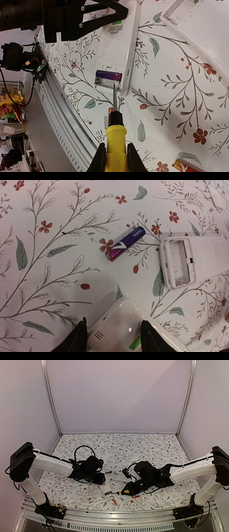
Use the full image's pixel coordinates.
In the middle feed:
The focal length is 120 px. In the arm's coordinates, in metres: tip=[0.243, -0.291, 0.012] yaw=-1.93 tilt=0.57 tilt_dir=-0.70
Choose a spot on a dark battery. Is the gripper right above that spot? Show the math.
Dark battery: pixel (125, 244)
Going straight down, the gripper lands at: (113, 326)
Gap right in the picture ≈ 0.011 m
Gap up in the picture ≈ 0.070 m
Picture right, in the arm's axes = (cos(yaw), sin(yaw)) = (cos(-1.93), sin(-1.93)) = (-0.352, -0.936)
Picture up, in the arm's axes = (-sin(yaw), cos(yaw)) = (0.936, -0.352)
Move = gap right × picture right + gap up × picture up = 0.011 × (-0.352, -0.936) + 0.070 × (0.936, -0.352) = (0.062, -0.035) m
Goal = tip + move = (0.243, -0.291) + (0.062, -0.035) = (0.305, -0.326) m
Length of the move = √(0.062² + (-0.035)²) = 0.071 m
Lined up (within 0.02 m)? 0.071 ≥ 0.02, so no
